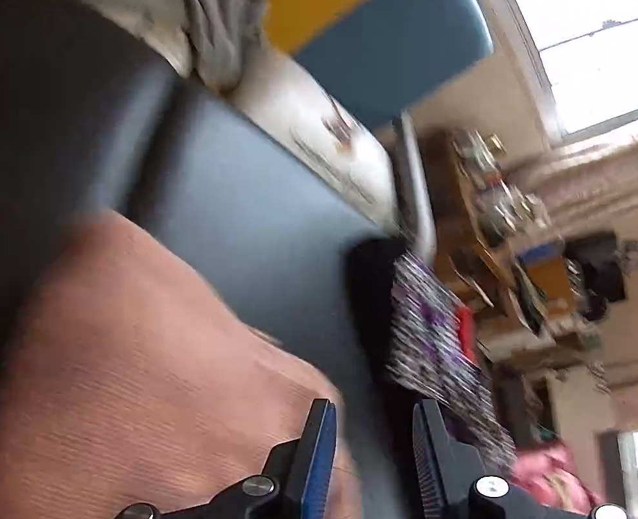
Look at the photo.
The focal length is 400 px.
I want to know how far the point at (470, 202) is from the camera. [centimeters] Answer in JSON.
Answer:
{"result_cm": 141.0}
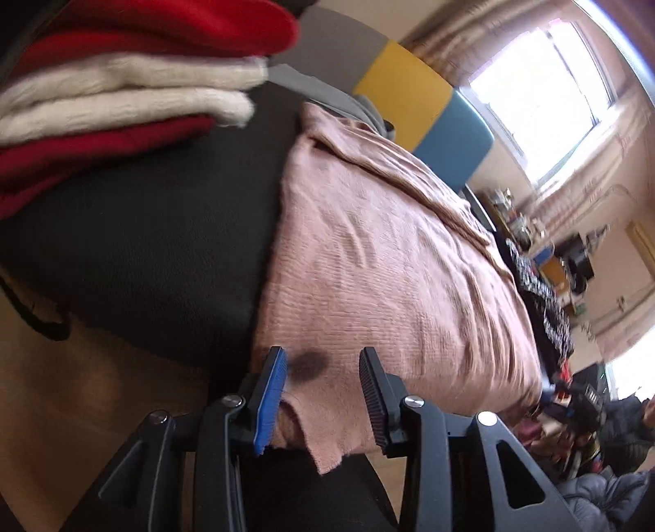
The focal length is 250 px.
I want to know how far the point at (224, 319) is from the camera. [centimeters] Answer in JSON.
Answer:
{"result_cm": 11.4}
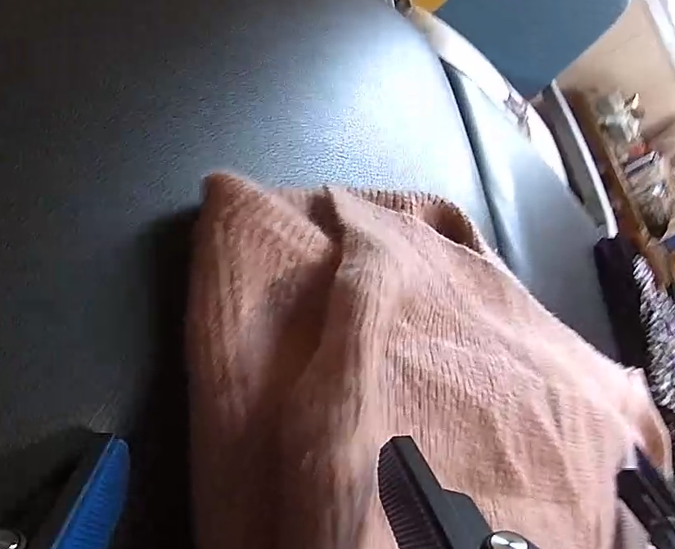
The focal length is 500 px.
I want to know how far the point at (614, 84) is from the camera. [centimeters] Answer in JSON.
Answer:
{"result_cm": 144.4}
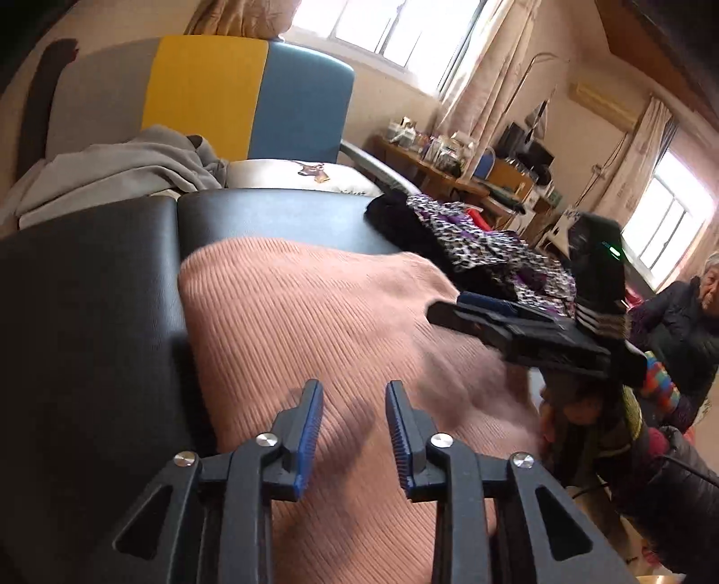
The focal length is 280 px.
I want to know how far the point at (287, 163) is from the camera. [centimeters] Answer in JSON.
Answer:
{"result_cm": 77.9}
